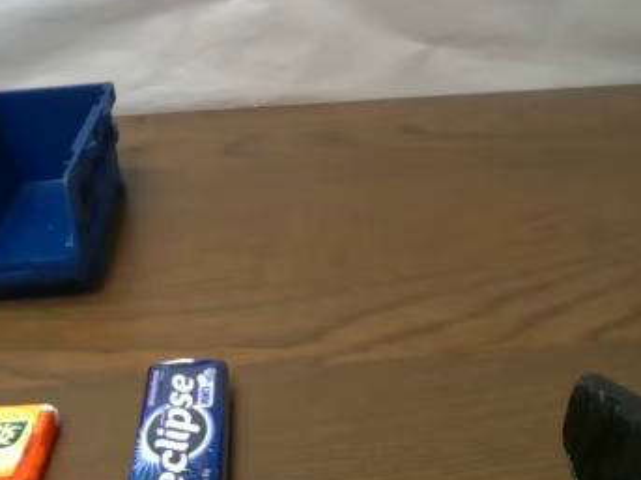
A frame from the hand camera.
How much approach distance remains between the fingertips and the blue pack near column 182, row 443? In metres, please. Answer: 0.101
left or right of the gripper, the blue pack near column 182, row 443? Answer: left
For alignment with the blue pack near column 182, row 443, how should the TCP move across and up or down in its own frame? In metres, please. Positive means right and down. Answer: -0.044, 0.144
